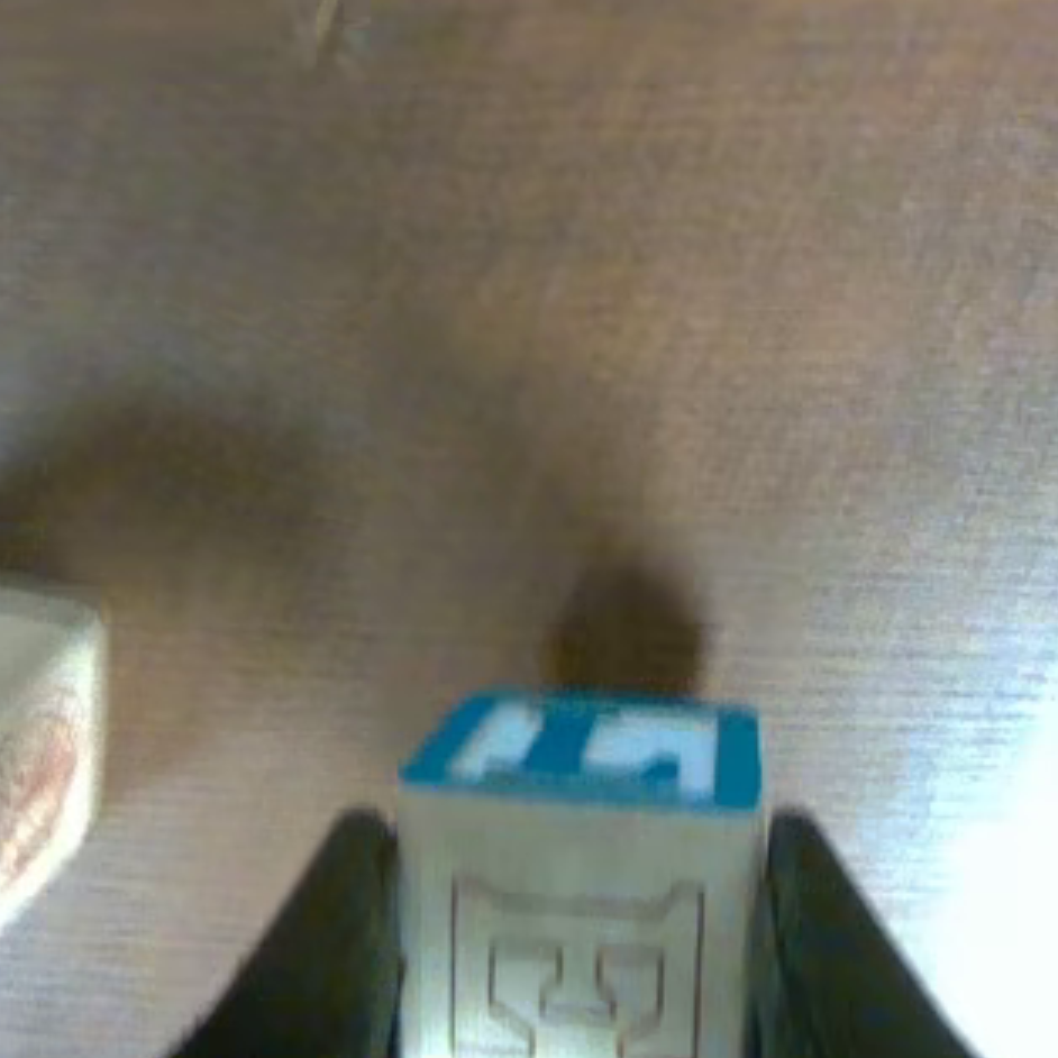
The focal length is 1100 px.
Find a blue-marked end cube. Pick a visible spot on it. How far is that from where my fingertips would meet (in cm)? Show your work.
Where the fingertips would meet: pixel (574, 873), depth ≈ 9.5 cm
Blue-marked end cube: pixel (530, 746), depth ≈ 9.5 cm
Ahead = object depth − fingertip depth = 9.5 − 9.5 = 0.0 cm
Right of the fingertips ≈ -0.4 cm
Down from the fingertips ≈ -1.1 cm
Distance = √(ahead² + right² + down²) = √(0.0² + (-0.4)² + (-1.1)²) = 1.2 cm
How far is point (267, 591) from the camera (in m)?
0.122
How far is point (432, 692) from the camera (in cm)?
12.4
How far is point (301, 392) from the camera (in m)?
0.117
